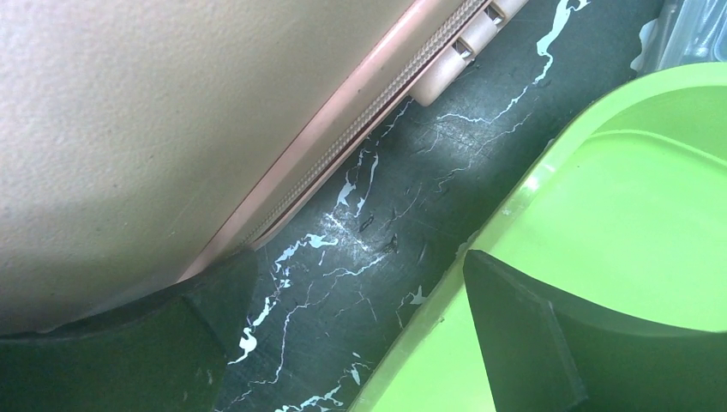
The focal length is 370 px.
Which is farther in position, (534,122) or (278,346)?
(278,346)

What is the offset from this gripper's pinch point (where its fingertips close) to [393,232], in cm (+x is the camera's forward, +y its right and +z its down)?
(9.8, 2.2, -0.4)

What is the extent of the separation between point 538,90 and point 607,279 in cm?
12.2

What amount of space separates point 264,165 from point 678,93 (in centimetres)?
16.3

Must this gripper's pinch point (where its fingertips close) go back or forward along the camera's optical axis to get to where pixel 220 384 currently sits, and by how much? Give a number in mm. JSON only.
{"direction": "back", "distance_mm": 37}

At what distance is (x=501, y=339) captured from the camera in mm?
109

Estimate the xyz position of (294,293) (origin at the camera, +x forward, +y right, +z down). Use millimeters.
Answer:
(265, -50, 59)

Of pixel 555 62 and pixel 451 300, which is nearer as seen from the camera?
pixel 451 300

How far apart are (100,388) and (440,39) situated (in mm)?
120

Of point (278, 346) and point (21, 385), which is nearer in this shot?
point (21, 385)

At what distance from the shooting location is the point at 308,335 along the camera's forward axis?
0.269 metres

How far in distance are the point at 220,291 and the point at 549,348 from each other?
9.0 centimetres

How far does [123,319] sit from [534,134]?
22.3 centimetres

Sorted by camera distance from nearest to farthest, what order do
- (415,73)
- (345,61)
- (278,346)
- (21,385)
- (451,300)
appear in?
(21,385) → (345,61) → (415,73) → (451,300) → (278,346)

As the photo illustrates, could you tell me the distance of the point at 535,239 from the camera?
0.228 metres

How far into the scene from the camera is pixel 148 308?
0.281ft

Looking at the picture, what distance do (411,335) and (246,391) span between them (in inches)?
6.97

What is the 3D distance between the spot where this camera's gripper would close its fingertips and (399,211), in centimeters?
10.0

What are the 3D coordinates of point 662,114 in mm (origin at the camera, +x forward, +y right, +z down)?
(173, 140, -45)

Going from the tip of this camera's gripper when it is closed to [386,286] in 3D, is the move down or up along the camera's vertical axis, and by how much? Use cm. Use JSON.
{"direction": "down", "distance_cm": 3.3}

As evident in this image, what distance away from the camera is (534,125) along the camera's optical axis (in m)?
0.223

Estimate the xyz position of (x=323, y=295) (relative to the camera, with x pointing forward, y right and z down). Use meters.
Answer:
(0.262, -0.029, 0.060)

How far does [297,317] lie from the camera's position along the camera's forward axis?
0.878 feet

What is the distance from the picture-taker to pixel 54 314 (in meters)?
0.087

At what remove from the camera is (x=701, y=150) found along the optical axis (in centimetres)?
19.6

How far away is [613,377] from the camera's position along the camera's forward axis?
6.1 cm

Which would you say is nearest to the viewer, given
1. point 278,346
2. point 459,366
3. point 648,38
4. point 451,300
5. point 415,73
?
point 415,73
